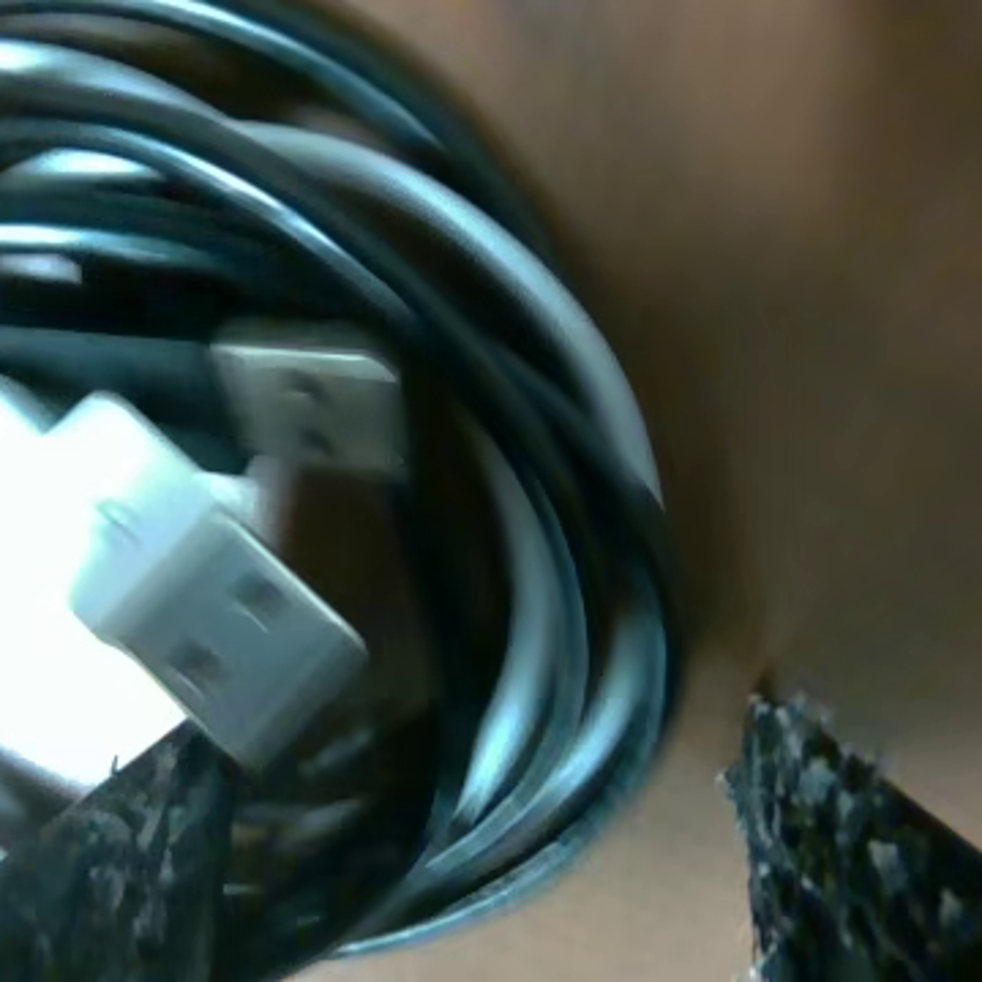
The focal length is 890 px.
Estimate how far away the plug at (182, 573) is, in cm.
8.1
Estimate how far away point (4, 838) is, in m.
0.104
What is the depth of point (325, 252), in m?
0.072
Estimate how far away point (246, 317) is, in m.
0.077
